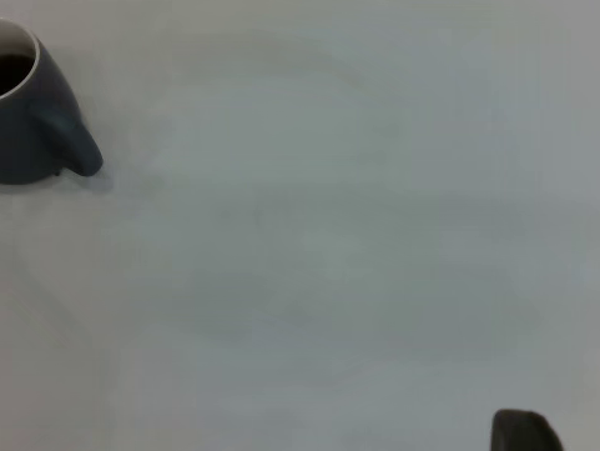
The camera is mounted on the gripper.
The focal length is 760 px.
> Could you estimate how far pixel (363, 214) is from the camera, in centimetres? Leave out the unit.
53.7
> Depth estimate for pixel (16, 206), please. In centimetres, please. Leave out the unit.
53.9
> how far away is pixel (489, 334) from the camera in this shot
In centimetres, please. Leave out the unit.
49.1
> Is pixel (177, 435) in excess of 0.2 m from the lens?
yes
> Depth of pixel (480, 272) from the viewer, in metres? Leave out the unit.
0.514
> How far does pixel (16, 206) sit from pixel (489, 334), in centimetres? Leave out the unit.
33.5
